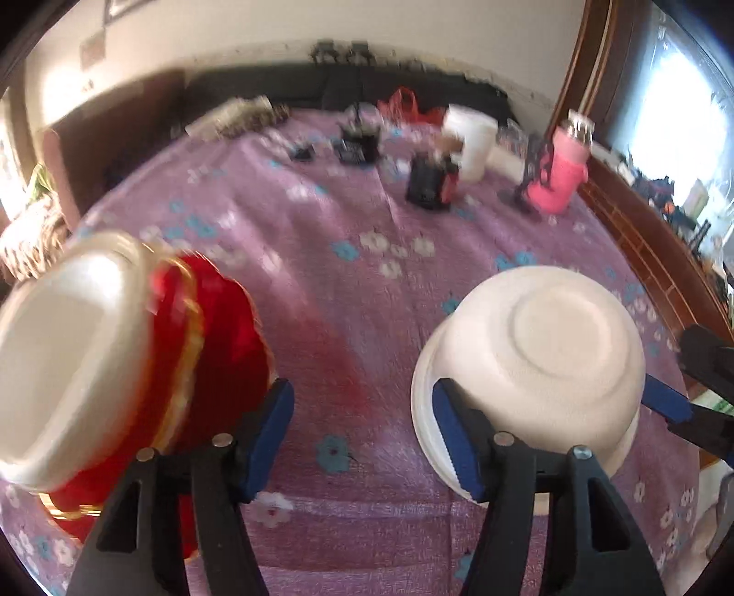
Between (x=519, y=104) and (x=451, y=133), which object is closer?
(x=451, y=133)

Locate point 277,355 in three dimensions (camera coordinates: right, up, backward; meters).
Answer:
(-0.058, -0.030, -0.180)

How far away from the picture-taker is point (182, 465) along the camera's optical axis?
0.064 m

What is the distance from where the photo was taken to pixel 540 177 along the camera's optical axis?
33.3 centimetres

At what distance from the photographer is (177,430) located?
3.16 inches

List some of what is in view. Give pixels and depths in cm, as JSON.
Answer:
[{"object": "bench", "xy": [349, 294], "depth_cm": 22.0}, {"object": "white bowl", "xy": [537, 362], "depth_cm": 10.2}]

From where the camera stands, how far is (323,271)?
0.754 ft

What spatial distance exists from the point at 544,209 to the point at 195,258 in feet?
1.638

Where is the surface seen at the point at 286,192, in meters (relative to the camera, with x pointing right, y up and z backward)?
(-0.090, 0.135, -0.297)

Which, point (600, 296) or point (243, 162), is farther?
point (243, 162)

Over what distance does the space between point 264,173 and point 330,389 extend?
298 millimetres

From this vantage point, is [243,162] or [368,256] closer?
[368,256]

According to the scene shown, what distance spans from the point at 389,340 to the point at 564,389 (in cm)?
12.7

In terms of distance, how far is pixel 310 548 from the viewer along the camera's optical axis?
4.33 inches

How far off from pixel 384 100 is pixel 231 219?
4.115ft

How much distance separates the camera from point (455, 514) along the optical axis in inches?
5.11

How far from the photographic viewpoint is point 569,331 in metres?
0.107

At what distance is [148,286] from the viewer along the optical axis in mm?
91
